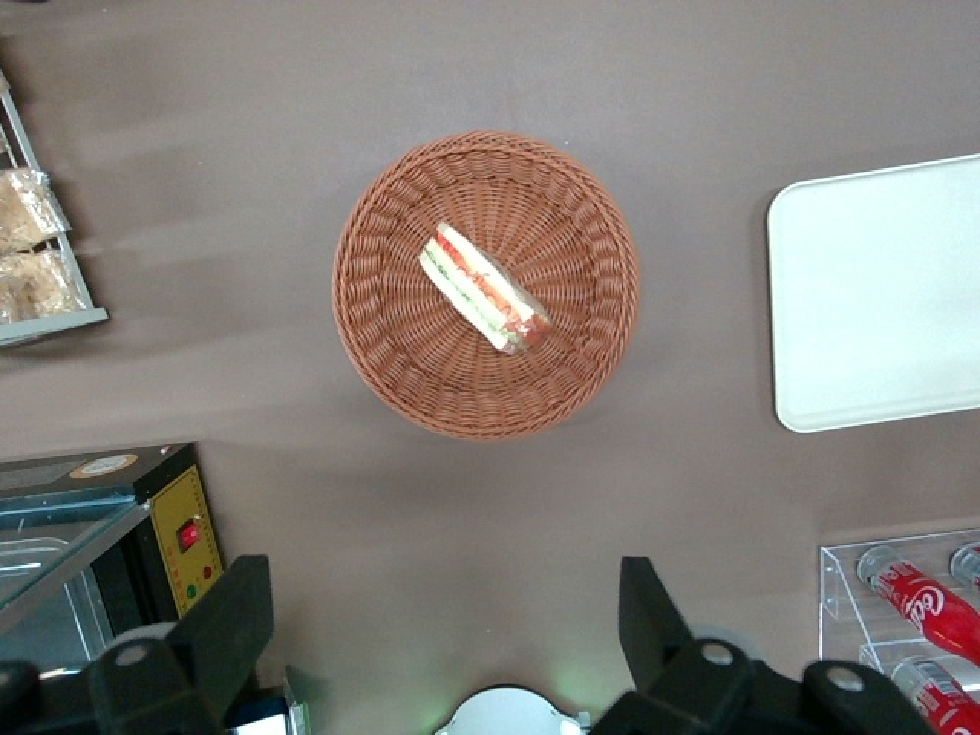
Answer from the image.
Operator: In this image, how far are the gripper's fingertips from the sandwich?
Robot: The straight-line distance between the gripper tips and the sandwich is 38.1 centimetres.
